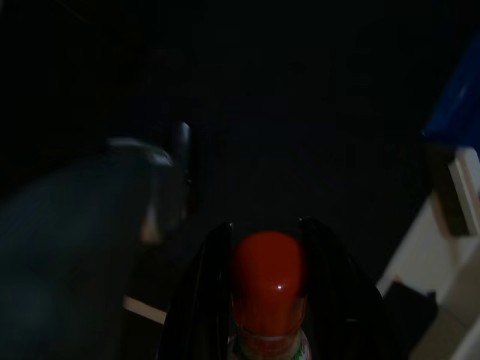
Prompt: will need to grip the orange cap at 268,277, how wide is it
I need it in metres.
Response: 0.020

